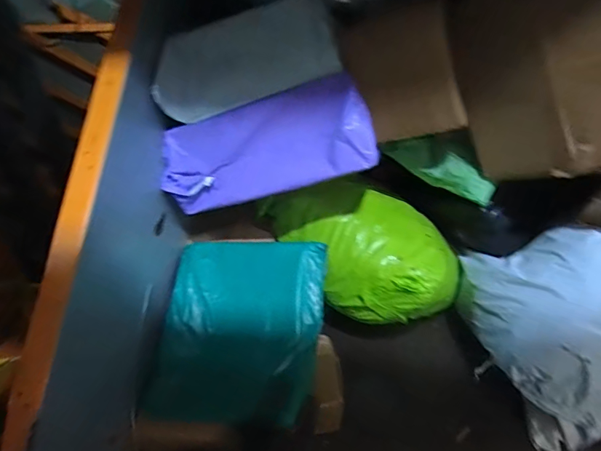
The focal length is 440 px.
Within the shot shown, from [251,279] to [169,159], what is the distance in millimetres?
220

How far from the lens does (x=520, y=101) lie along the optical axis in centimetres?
51.5

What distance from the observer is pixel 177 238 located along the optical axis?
70.8cm

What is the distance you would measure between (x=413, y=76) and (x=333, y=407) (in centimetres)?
45.2

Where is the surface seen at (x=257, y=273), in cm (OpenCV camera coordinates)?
(-6.8, 7.5, 69.0)

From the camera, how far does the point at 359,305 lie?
676 millimetres

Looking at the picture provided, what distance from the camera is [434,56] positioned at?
0.532 m

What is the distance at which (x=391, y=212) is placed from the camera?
0.702 metres

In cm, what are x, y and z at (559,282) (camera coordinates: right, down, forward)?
(32.6, 7.2, 55.5)

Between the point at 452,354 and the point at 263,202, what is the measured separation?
409 millimetres

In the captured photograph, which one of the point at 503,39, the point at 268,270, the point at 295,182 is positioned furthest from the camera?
the point at 268,270

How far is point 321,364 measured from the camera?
24.88 inches

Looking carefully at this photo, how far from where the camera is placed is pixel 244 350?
2.066ft

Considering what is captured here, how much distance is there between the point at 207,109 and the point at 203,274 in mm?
251

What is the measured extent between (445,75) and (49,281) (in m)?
0.510

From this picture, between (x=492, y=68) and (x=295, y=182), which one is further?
(x=295, y=182)

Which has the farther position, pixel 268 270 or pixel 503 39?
pixel 268 270

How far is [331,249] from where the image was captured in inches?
27.03

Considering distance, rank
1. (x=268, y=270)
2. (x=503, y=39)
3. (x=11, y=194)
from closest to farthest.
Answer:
(x=503, y=39)
(x=268, y=270)
(x=11, y=194)

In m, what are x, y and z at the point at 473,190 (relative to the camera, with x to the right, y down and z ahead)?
(0.241, -0.048, 0.613)

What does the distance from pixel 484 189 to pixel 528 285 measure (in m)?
0.139

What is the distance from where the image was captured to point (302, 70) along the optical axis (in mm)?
587

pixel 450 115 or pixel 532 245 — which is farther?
pixel 532 245
